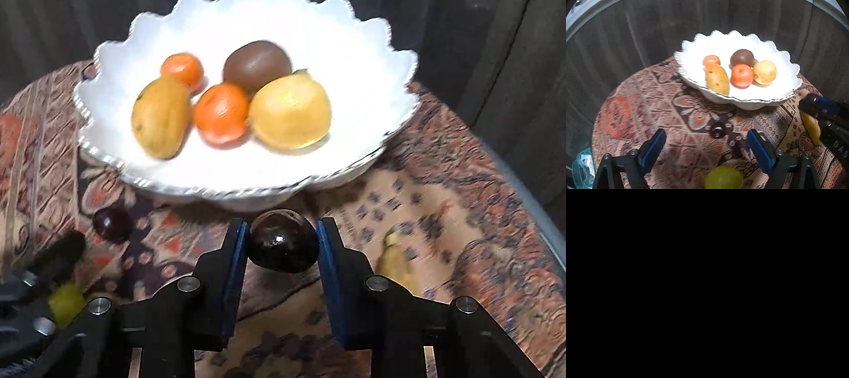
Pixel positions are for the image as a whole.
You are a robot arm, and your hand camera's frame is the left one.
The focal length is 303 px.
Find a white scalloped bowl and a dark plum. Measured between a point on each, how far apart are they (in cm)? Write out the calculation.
White scalloped bowl: pixel (227, 26), depth ≈ 32.5 cm
Dark plum: pixel (282, 248), depth ≈ 10.2 cm
Gap in the image plane ≈ 18.6 cm
Depth gap = 32.5 - 10.2 = 22.3 cm
Straight-line distance = sqrt(gap in the image plane^2 + depth gap^2) = sqrt(18.6^2 + 22.3^2) = 29.0 cm
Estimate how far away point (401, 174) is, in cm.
21.8
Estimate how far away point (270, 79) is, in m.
0.246
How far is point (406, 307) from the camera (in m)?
0.064
